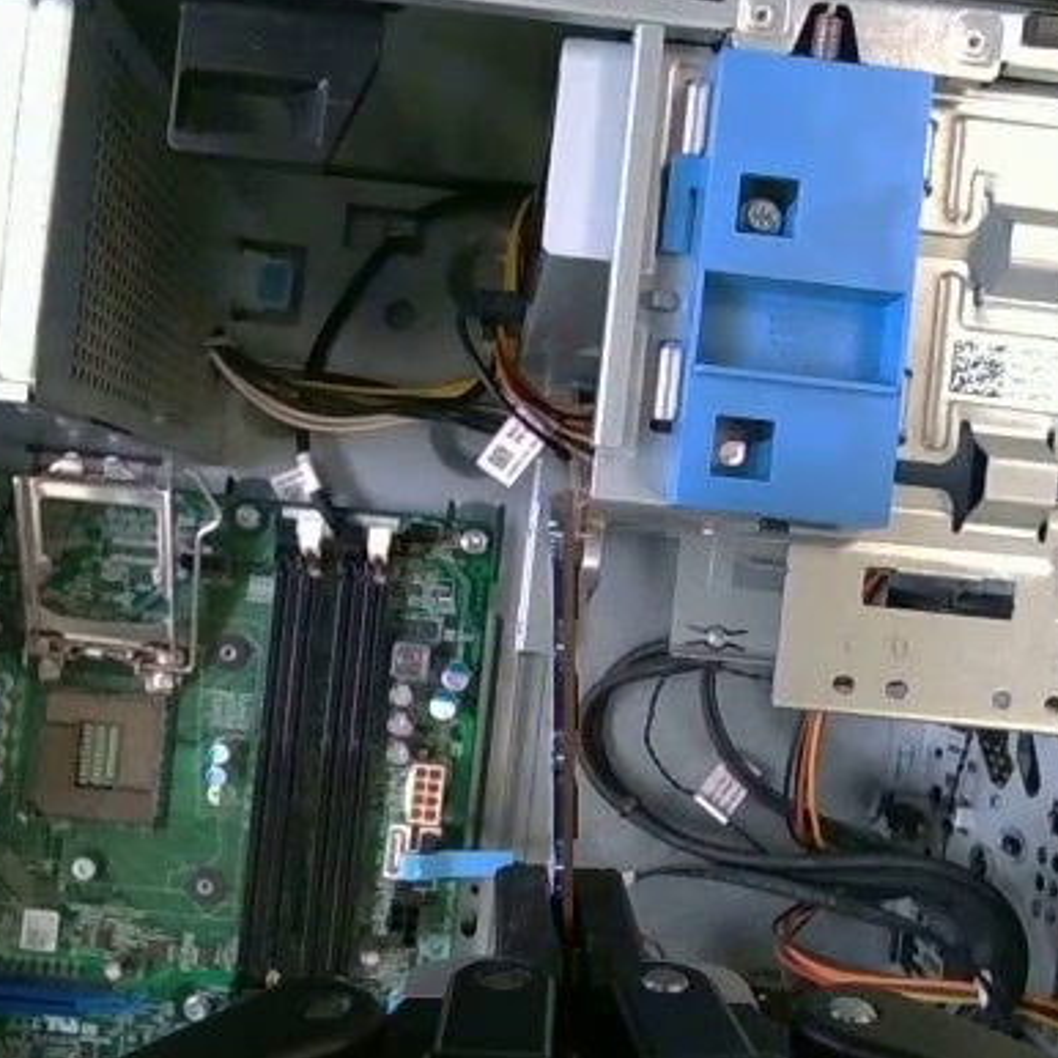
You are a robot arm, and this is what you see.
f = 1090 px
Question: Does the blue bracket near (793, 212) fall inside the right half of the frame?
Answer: Yes.

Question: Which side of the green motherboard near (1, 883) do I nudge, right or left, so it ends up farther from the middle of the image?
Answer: Right.

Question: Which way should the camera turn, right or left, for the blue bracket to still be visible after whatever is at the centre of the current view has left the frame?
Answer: Right.

